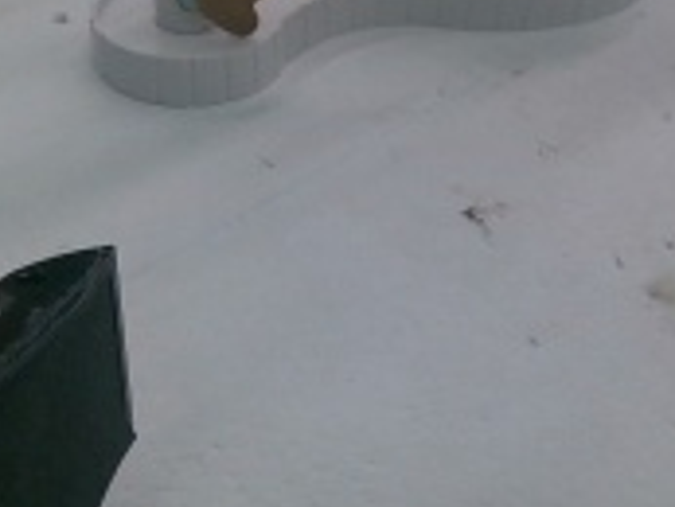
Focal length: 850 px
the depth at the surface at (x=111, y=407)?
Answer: 4.1 inches
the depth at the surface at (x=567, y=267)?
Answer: 8.6 inches
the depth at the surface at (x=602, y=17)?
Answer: 12.7 inches
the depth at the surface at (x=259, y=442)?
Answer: 6.7 inches
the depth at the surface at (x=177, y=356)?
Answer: 7.3 inches
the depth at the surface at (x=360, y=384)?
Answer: 7.3 inches
